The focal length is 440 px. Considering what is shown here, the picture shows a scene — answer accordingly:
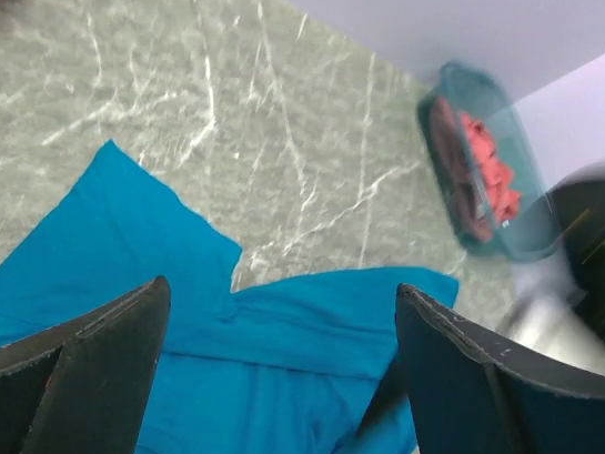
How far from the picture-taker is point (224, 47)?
54.4 cm

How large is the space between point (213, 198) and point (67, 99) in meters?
0.16

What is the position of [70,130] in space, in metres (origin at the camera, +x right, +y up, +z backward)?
(-0.209, 0.087, -0.390)

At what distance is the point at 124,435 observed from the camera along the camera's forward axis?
0.11m

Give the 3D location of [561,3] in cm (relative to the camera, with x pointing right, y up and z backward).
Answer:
(41.4, 35.7, -70.3)

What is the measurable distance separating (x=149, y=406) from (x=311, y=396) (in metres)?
0.17

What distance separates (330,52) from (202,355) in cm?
50.5

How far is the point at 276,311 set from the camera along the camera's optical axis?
462mm

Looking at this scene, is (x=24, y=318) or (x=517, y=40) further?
(x=517, y=40)

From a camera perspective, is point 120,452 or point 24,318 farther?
point 24,318

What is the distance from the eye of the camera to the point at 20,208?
1.128 ft

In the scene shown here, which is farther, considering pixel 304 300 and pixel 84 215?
pixel 304 300

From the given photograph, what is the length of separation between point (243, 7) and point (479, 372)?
0.62 meters

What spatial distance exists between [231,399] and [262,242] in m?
0.17

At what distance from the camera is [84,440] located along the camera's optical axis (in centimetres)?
9.0

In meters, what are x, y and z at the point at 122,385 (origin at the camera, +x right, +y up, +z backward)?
(-0.046, -0.041, -0.109)

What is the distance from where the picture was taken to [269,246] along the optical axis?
486 mm

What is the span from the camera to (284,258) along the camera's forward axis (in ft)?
1.62

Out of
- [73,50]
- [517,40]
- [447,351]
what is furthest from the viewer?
[517,40]

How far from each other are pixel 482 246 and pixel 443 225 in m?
0.11

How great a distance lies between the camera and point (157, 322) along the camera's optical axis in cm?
13.6

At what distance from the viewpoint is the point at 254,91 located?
55.3 centimetres

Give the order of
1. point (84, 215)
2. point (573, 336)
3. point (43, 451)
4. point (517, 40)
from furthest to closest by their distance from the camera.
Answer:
point (517, 40)
point (84, 215)
point (573, 336)
point (43, 451)
